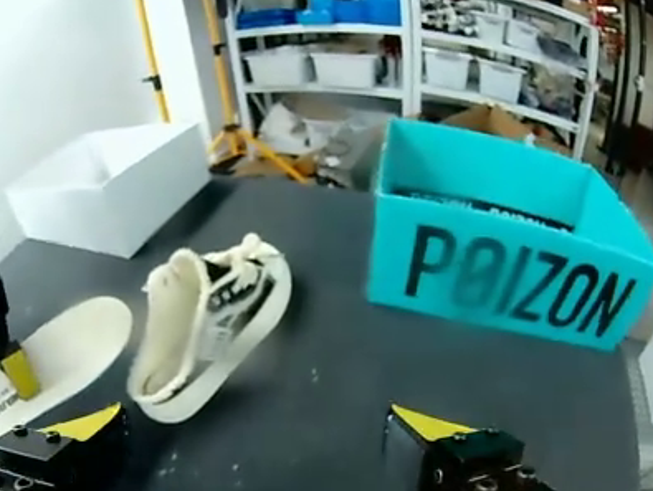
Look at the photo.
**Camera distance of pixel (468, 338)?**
40.0 cm

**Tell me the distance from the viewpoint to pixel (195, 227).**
59.0 cm

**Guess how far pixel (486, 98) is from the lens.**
185.9 cm

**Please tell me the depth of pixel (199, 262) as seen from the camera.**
31.8 cm

